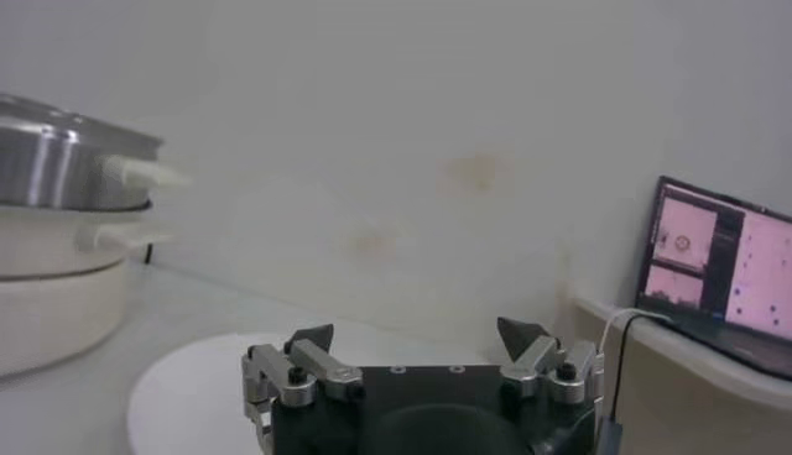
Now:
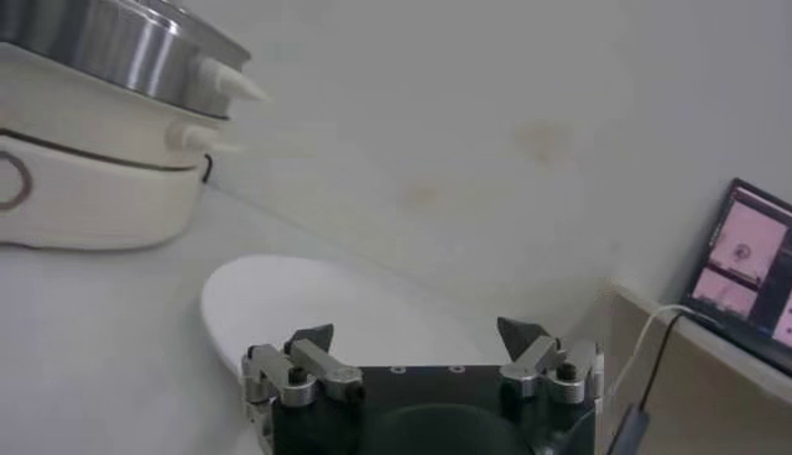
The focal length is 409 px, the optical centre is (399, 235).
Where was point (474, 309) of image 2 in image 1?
[441, 344]
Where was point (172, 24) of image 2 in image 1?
[71, 133]
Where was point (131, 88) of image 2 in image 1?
[33, 204]
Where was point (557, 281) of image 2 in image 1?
[517, 301]
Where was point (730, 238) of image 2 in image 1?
[669, 232]
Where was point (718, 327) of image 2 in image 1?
[670, 322]
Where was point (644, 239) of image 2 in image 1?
[591, 247]
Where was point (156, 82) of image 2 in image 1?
[61, 192]
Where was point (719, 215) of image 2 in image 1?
[654, 213]
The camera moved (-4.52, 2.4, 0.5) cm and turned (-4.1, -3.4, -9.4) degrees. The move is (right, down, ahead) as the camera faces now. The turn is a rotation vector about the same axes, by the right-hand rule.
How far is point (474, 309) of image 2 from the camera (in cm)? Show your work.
Same point in image 1: (441, 344)
Lens distortion: small
Without the rotation = (441, 344) rotated by (4.1, 3.4, 9.4) degrees = (449, 321)
Disparity in x = 449 - 474 = -25 px
Pixels from centre = 449 - 399 = 50 px
Depth = (focal length · move right - pixels from centre · move ahead) / disparity = (409 · (-4.52) - 50 · 0.5) / (-25) = (-1848.68 - 25) / (-25) = -1873.68 / (-25) = 74.9 cm
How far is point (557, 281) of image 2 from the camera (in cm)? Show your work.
Same point in image 1: (517, 301)
Lens distortion: small
Without the rotation = (517, 301) rotated by (4.1, 3.4, 9.4) degrees = (532, 293)
Disparity in x = 532 - 557 = -25 px
Pixels from centre = 532 - 399 = 133 px
Depth = (focal length · move right - pixels from centre · move ahead) / disparity = (409 · (-4.52) - 133 · 0.5) / (-25) = (-1848.68 - 66.5) / (-25) = -1915.18 / (-25) = 76.6 cm
